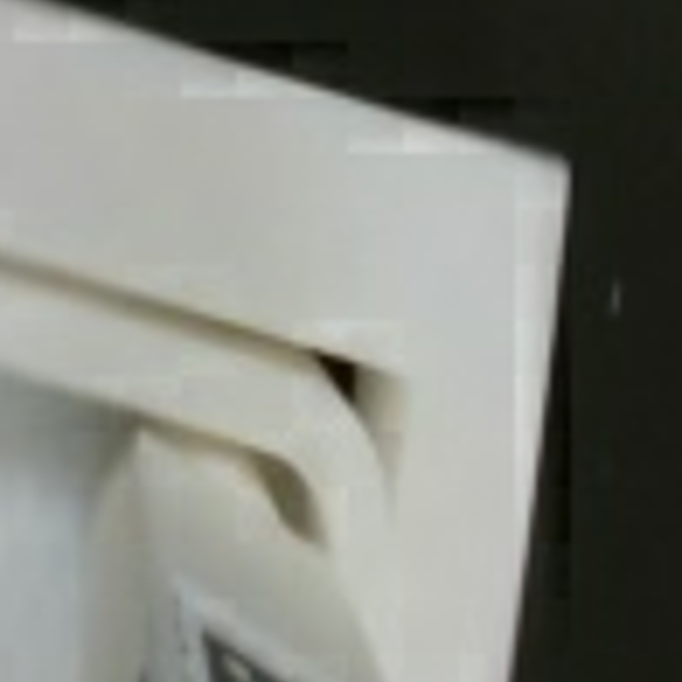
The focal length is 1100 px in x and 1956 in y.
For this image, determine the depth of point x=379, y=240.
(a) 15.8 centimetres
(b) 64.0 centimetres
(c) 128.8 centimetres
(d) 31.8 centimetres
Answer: (a)
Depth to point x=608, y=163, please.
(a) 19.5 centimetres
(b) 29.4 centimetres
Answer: (a)
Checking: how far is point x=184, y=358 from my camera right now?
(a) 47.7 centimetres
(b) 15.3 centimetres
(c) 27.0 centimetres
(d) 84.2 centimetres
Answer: (b)
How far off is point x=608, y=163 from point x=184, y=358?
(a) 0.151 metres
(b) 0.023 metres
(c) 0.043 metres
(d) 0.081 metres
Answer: (d)
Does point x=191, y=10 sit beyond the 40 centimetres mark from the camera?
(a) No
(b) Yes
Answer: (a)
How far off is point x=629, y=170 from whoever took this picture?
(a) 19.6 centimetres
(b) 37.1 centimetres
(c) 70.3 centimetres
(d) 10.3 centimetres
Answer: (a)
